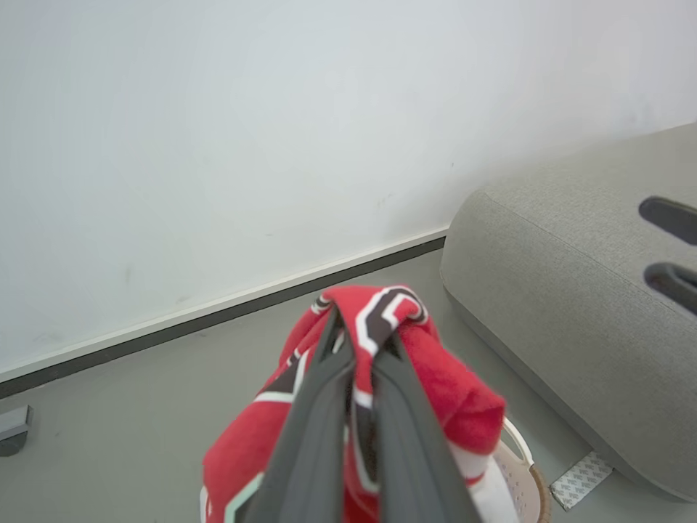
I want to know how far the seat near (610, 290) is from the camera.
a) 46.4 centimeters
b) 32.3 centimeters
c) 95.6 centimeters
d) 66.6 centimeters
a
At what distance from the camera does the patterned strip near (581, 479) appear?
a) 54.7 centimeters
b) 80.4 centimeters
a
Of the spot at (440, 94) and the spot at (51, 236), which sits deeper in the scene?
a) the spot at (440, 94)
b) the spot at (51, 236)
a
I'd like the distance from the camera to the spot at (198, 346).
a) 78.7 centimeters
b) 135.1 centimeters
a
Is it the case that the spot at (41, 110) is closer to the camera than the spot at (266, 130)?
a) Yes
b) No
a
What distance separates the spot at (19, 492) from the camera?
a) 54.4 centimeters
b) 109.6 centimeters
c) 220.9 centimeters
a
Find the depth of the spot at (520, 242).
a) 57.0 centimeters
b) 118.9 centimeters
a
